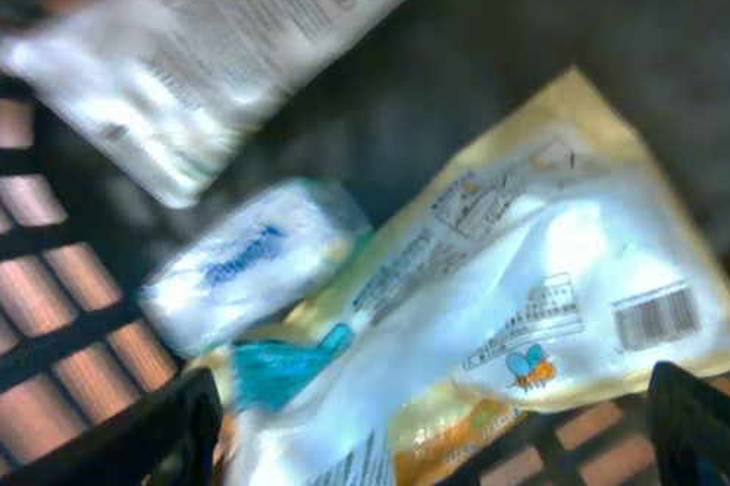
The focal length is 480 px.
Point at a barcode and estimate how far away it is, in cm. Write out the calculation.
Position in the image: (655, 316)
Endpoints: (617, 328), (693, 307)
Size in pixels = sqrt((693 - 617)^2 + (328 - 307)^2) = 79 px
True size: about 2.8 cm
Distance from the camera = focal length * true size / size in pixels = 480 * 2.8 / 79 = 17.0 cm
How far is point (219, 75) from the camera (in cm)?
16.6
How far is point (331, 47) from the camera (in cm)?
16.4
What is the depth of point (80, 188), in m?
0.186
